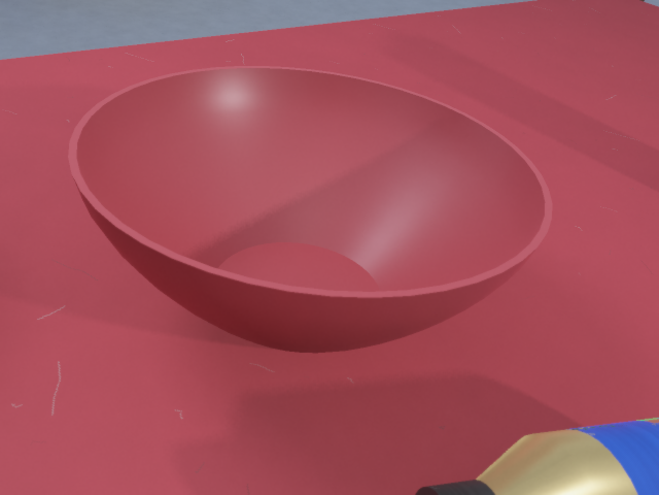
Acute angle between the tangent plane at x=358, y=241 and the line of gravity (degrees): 48
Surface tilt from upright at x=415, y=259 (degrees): 45
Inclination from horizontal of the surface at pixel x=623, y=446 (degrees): 13
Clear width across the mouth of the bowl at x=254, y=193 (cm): 15.4
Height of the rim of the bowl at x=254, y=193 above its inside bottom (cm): 5.9
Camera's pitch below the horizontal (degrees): 33
